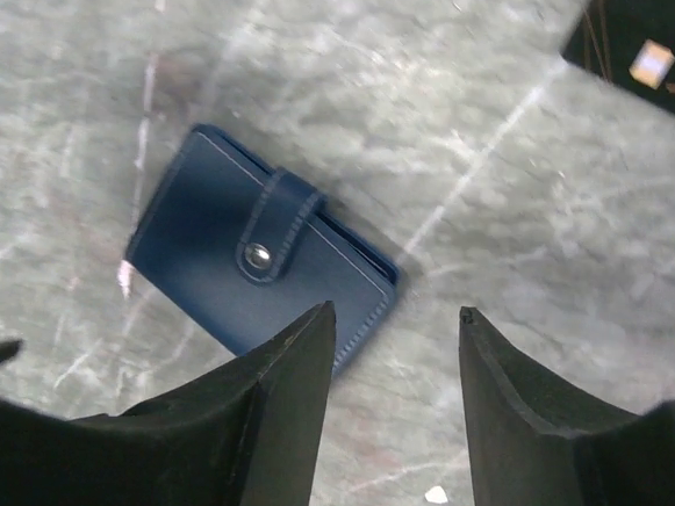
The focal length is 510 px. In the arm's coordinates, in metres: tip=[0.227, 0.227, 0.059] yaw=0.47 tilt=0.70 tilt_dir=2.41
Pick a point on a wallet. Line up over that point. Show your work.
Wallet: at (242, 247)
Going straight down, the gripper lands at: (438, 270)
Error right in the image ≈ -0.074 m
Error up in the image ≈ 0.009 m
Image right, in the arm's axes = (cos(yaw), sin(yaw)) = (cos(0.47), sin(0.47)) = (0.892, 0.453)
Image up, in the arm's axes = (-sin(yaw), cos(yaw)) = (-0.453, 0.892)
Move = error right × image right + error up × image up = -0.074 × (0.892, 0.453) + 0.009 × (-0.453, 0.892) = (-0.070, -0.025) m
Goal = tip + move = (0.227, 0.227) + (-0.070, -0.025) = (0.157, 0.202) m
Length of the move = √((-0.070)² + (-0.025)²) = 0.074 m
Lined up to begin with (within 0.02 m)? 0.074 ≥ 0.02, so no
